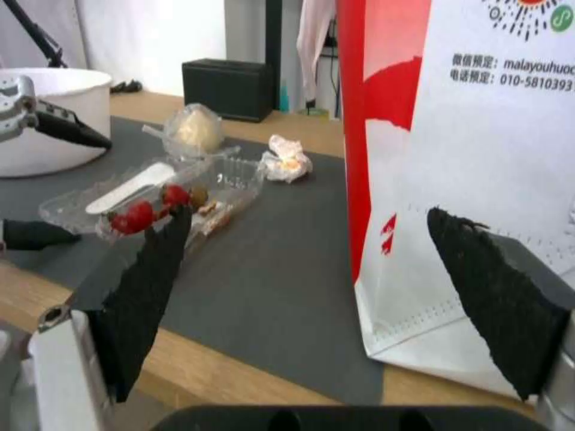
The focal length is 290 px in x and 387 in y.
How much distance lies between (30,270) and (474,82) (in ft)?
1.279

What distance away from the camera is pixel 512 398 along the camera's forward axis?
20.3 centimetres

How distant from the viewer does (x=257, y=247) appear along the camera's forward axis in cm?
33.0

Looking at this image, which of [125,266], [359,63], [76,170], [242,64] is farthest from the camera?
[242,64]

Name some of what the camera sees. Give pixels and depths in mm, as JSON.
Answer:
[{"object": "takeout bag", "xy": [479, 150], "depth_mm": 163}]

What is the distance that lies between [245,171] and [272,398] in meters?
0.284

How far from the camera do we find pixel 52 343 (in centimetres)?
6.2

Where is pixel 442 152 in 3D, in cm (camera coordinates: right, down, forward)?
(9.1, -2.8, 17.0)

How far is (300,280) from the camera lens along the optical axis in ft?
0.961

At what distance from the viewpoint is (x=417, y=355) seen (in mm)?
214

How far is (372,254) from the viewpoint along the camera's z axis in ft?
0.697

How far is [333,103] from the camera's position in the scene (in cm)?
202.7

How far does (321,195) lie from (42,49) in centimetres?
91.4

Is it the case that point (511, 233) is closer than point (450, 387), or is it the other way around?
point (511, 233)

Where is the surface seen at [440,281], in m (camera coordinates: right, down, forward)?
(0.101, 0.033, 0.192)

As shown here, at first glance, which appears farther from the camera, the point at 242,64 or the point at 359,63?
the point at 242,64

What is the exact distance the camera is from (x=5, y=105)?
0.218 m

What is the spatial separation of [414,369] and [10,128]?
337 millimetres
